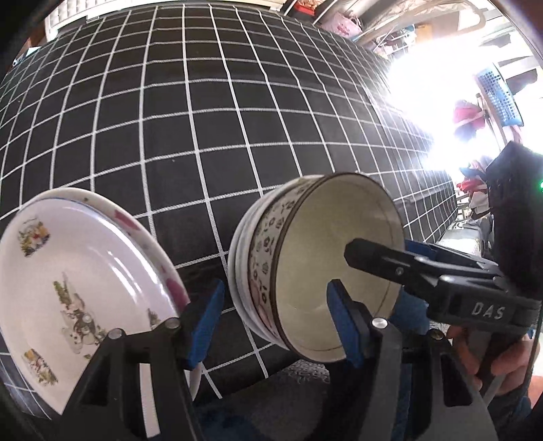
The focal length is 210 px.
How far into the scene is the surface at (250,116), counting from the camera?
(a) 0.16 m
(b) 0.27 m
(a)
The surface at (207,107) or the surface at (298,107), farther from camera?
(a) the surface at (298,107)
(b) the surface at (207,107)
(a)
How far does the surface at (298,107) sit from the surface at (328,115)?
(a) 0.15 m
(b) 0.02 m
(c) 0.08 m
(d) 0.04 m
(d)
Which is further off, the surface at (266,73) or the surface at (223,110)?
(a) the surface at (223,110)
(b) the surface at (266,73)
(b)
